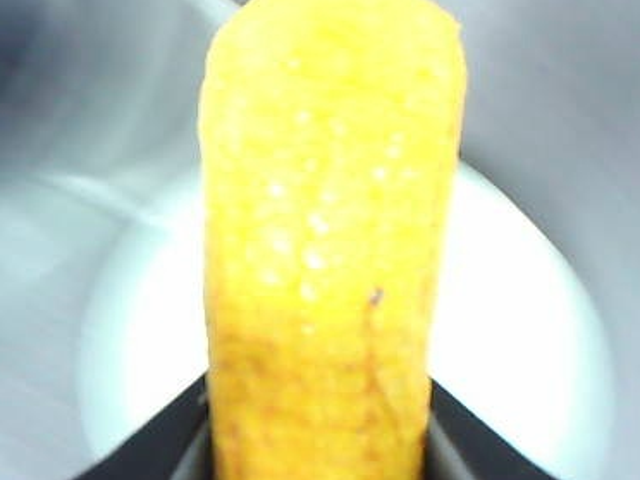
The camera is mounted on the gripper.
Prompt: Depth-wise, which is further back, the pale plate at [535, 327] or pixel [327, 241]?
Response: pale plate at [535, 327]

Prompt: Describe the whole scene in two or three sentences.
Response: A yellow object that looks like a corn cob is held upright in the view, close to the camera, with dark gripper fingers on either side near the bottom. Behind it is a bright, pale, round shape that looks like a plate, on a blurry grey surface.

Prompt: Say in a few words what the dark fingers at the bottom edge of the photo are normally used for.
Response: Gripping and holding objects

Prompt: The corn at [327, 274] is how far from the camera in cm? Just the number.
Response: 9.4

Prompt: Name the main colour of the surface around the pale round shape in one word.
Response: Grey

